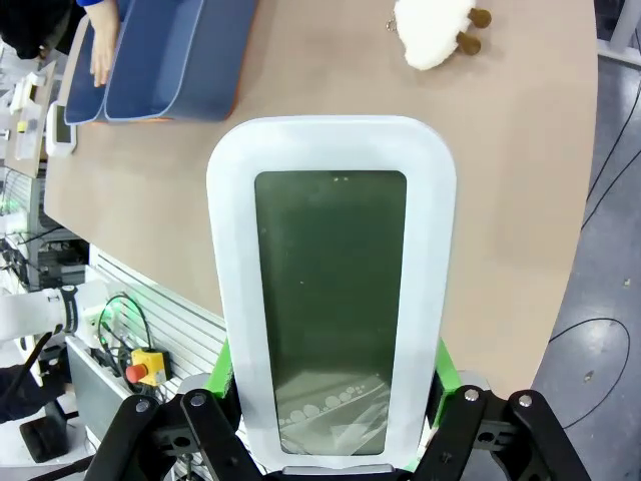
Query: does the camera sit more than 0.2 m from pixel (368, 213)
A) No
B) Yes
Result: A
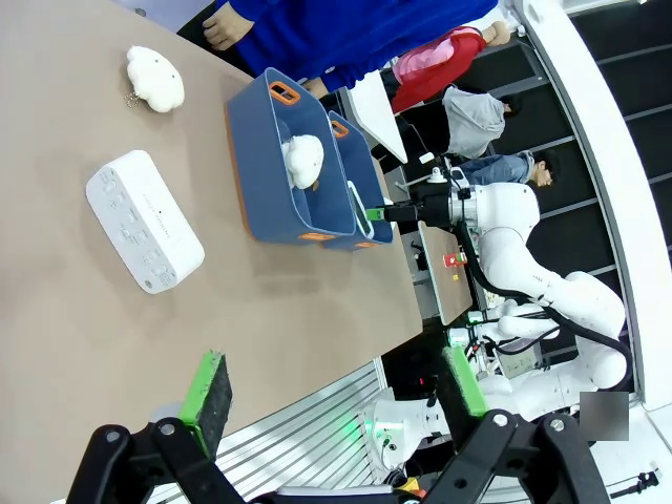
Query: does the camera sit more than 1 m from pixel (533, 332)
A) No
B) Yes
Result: B
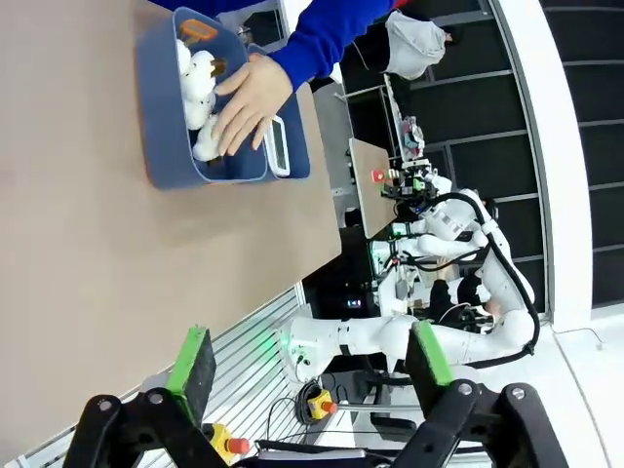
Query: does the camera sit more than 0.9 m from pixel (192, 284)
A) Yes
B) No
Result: B
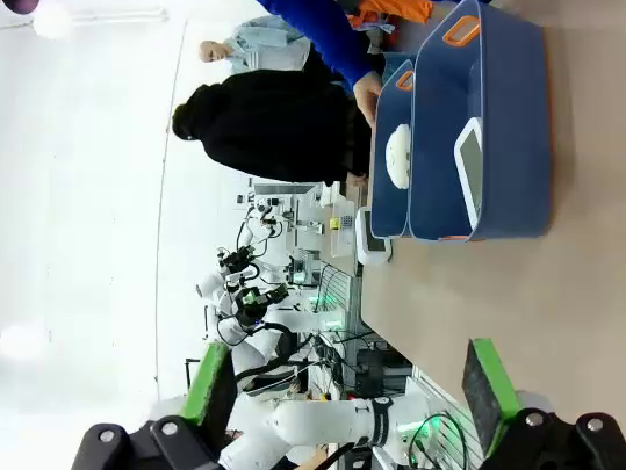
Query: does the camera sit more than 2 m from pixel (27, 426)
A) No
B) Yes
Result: B
